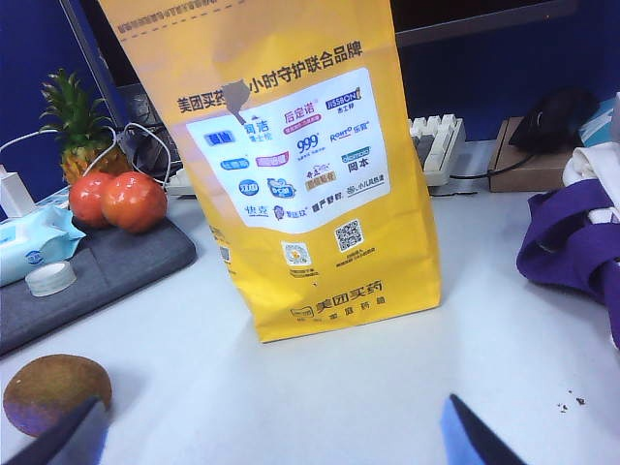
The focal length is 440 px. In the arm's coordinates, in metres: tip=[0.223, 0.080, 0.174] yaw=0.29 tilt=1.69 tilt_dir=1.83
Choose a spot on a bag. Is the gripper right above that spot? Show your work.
Bag: at (276, 96)
Where the gripper would land: below the picture
Gap right in the picture ~ -0.006 m
Gap up in the picture ~ 0.183 m
Picture right, in the arm's axes = (cos(yaw), sin(yaw)) = (cos(0.29), sin(0.29)) = (0.958, 0.286)
Picture up, in the arm's axes = (-sin(yaw), cos(yaw)) = (-0.286, 0.958)
Move = gap right * picture right + gap up * picture up = -0.006 * (0.958, 0.286) + 0.183 * (-0.286, 0.958) = (-0.058, 0.174) m
Target = tip + move = (0.223, 0.080) + (-0.058, 0.174) = (0.165, 0.254) m
Length of the move = sqrt((-0.058)**2 + 0.174**2) = 0.183 m
Lined up (within 0.02 m)? 0.183 >= 0.02, so no
